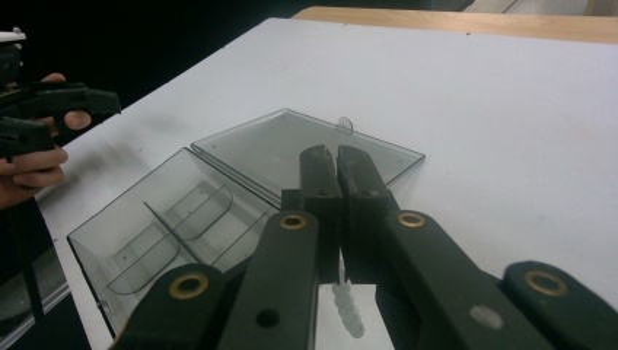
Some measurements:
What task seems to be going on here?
Handling a beaded item near a divided box
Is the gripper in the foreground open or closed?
The gripper is almost fully closed, with its fingertips nearly touching.
Is it the case that point (535, 231) lies farther from the camera than point (299, 28)? (yes/no)
no
Less than 18cm between the lens and point (327, 242)? (yes/no)
yes
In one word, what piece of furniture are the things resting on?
Table
depth of the lid at (292, 149)
[cm]
32.7
